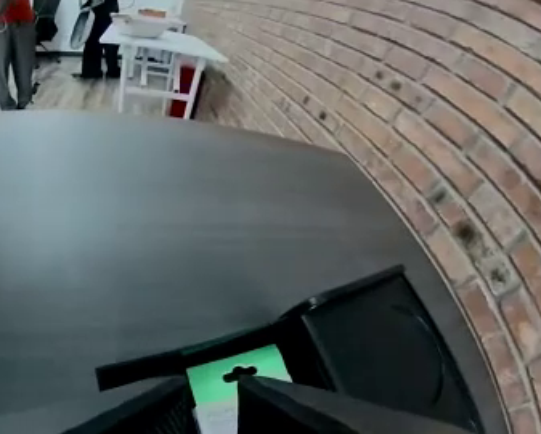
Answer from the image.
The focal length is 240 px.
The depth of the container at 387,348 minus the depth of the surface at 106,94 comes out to -1956 millimetres.
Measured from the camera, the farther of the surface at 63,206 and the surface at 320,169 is the surface at 320,169.
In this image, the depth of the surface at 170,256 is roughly 212 millimetres.
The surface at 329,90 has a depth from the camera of 726 millimetres.
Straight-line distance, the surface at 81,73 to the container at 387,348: 3742 millimetres.
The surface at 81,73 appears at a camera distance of 2297 millimetres.
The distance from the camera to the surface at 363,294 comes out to 185 millimetres.
